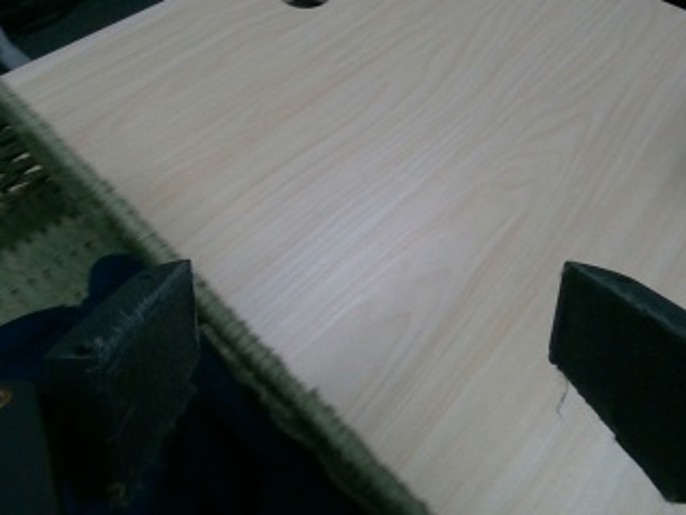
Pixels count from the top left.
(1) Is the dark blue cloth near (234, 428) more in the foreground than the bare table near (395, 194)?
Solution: Yes
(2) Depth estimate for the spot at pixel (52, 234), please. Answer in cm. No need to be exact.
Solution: 28 cm or so.
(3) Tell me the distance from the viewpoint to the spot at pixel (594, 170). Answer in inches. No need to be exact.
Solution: Estimated at 13 in.
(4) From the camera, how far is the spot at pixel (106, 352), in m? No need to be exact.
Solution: Maybe 0.06 m.
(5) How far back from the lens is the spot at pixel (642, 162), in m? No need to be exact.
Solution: The depth is 0.35 m.
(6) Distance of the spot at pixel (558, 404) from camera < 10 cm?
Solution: No
